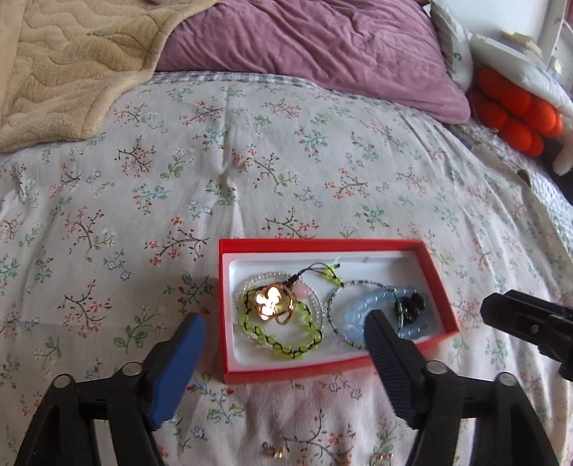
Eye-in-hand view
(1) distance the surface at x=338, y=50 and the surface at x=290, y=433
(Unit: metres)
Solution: Around 0.650m
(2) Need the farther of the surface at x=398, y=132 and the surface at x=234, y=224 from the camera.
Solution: The surface at x=398, y=132
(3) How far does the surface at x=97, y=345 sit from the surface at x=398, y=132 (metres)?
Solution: Around 0.488m
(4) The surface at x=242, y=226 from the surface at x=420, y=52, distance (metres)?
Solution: Around 0.675m
